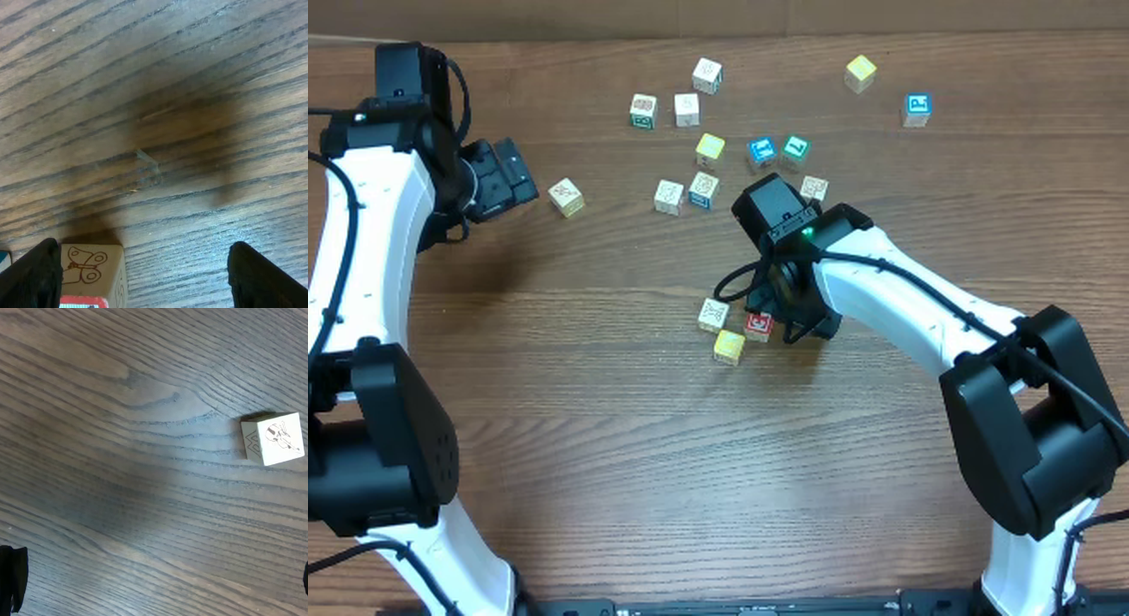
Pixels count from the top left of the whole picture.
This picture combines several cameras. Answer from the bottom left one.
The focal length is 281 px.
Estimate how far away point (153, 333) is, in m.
0.200
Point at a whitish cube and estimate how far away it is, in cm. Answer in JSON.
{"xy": [273, 438], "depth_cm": 18.8}
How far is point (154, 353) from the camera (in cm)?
20.2
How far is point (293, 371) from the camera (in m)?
0.213
